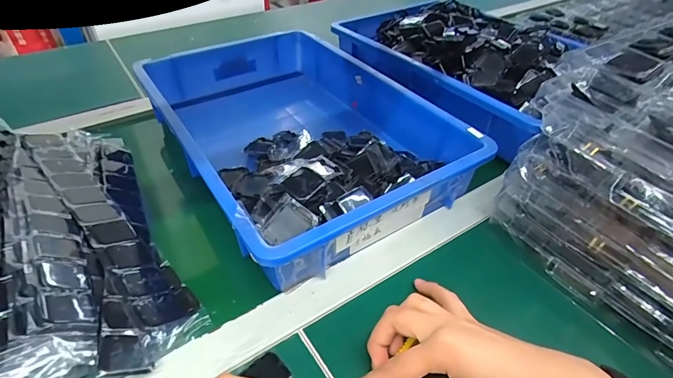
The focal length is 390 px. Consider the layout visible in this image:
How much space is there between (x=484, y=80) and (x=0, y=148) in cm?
58.4

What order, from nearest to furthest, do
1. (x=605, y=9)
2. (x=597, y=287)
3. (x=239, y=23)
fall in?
(x=597, y=287)
(x=239, y=23)
(x=605, y=9)

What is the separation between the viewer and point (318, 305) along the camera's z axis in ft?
1.165

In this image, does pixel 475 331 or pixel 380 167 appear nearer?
pixel 475 331

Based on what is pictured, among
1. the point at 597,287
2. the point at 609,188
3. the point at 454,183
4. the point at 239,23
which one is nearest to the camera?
the point at 609,188

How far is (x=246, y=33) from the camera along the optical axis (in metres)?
0.900

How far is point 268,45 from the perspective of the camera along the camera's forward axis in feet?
2.193

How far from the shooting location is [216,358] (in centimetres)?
31.9

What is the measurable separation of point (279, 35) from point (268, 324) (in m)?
0.506

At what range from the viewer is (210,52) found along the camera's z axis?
63.1cm

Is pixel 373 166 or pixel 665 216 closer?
pixel 665 216

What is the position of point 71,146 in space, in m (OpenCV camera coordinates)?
(-0.329, -0.052, 0.487)

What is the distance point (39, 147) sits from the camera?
18.12 inches

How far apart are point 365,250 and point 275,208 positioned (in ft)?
0.355

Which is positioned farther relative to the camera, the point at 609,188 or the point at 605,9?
the point at 605,9

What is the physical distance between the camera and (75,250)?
342 millimetres

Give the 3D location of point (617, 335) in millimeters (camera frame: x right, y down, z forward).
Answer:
(245, 128, 343)

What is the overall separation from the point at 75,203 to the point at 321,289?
0.866 ft

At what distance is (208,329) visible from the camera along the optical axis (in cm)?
34.7

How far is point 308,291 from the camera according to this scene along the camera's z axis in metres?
0.368

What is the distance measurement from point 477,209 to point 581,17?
2.544 ft

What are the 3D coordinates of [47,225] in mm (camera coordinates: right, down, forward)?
(-260, 33, 353)

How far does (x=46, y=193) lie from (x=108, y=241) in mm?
91
